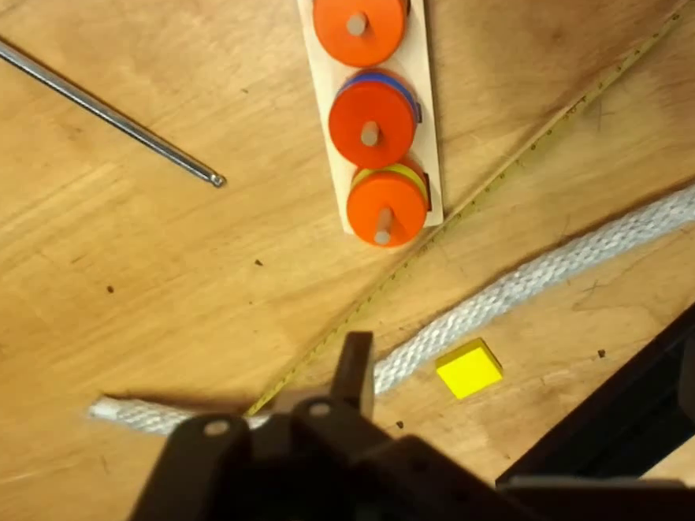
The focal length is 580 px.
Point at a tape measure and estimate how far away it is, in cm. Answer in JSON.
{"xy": [557, 126], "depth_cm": 28.1}
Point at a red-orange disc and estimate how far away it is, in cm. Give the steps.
Position in the image: (358, 14)
Opposite edges: (314, 28), (405, 28)
Size in the image = 405 - 314 = 91 px
Real size ≈ 3.6 cm
Depth = focal length · real size / size in the image = 580 · 3.6 / 91 = 22.9 cm
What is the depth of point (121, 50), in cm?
27.8
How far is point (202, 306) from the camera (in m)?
0.345
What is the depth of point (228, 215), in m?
0.318
